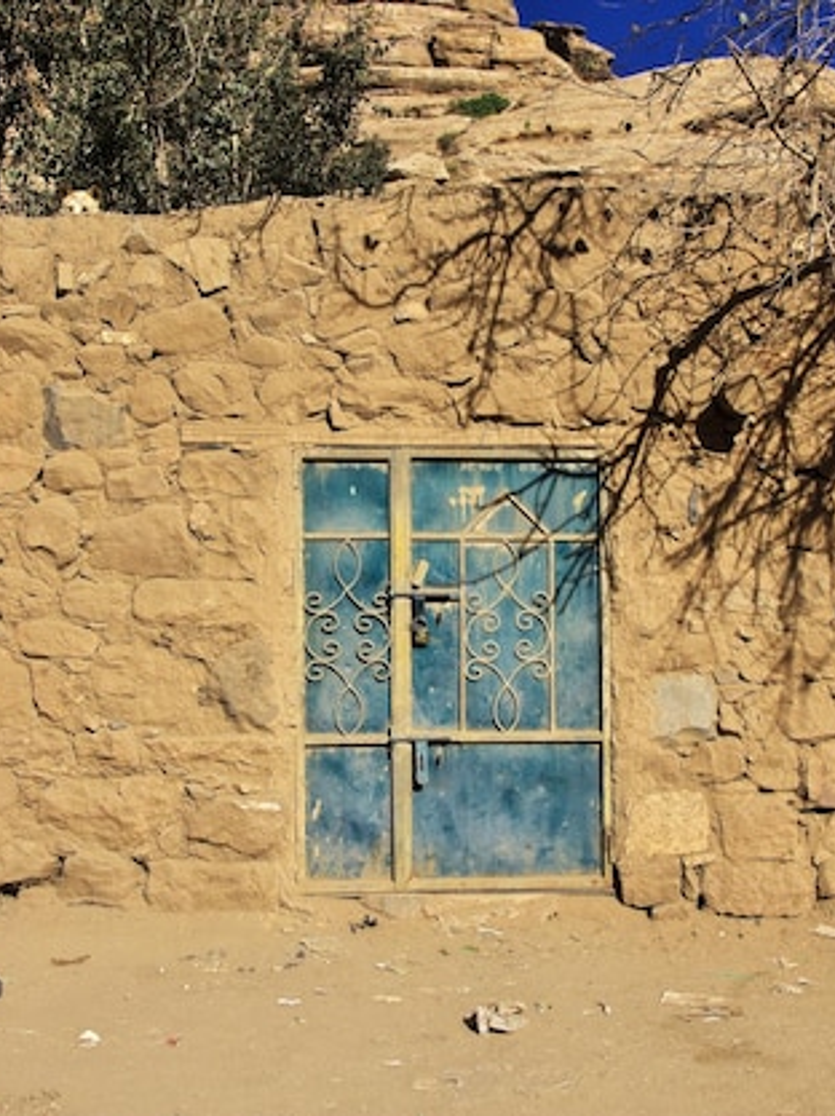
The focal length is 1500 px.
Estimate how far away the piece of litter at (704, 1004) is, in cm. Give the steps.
Endpoints: (659, 1003), (739, 1008)
Physical size ≈ 22.5 cm
Size in pixels = sqrt((739 - 659)^2 + (1008 - 1003)^2) = 80 px
Distance = focal length * physical size / size in pixels = 1500 * 22.5 / 80 = 421.9 cm
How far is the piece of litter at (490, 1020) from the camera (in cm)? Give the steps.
Endpoints: (464, 1020), (524, 1018)
Physical size ≈ 15.9 cm
Size in pixels = sqrt((524 - 464)^2 + (1020 - 1018)^2) = 60 px
Distance = focal length * physical size / size in pixels = 1500 * 15.9 / 60 = 397.5 cm
